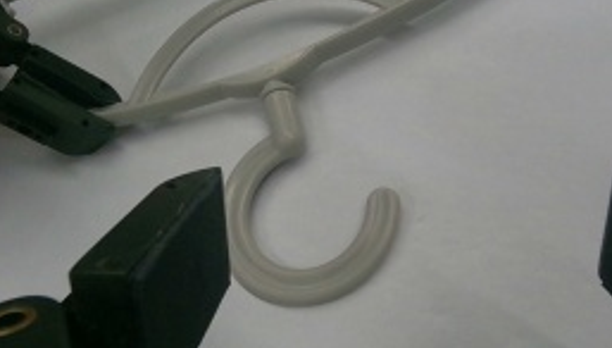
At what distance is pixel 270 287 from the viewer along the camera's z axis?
0.579ft

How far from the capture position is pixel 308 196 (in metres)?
0.190

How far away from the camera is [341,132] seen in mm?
198

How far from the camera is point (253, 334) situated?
0.173m

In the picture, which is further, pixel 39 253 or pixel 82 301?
pixel 39 253

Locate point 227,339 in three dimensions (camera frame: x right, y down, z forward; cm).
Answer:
(-2.5, 5.5, 17.5)

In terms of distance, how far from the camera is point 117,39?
10.41 inches

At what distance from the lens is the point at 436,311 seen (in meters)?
0.157

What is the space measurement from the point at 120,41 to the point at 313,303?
0.169 metres

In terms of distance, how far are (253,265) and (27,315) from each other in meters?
0.114

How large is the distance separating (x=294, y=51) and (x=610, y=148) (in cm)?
13.0

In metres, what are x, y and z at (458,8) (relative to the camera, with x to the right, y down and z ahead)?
(0.063, -0.069, 0.209)

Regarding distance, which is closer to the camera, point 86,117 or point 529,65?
point 529,65

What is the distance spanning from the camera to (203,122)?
22.2cm

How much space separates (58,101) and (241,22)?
8.4 cm

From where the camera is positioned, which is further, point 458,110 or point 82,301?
point 458,110

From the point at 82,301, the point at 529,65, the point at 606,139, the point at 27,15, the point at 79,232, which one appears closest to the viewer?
the point at 82,301

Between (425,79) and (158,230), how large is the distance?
14.4cm

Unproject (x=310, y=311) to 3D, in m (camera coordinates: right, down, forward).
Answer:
(0.002, 0.045, 0.170)

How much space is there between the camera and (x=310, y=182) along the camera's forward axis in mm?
193

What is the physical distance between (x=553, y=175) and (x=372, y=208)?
0.204ft

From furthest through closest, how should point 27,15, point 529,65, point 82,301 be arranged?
point 27,15, point 529,65, point 82,301

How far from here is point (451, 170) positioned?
177 millimetres
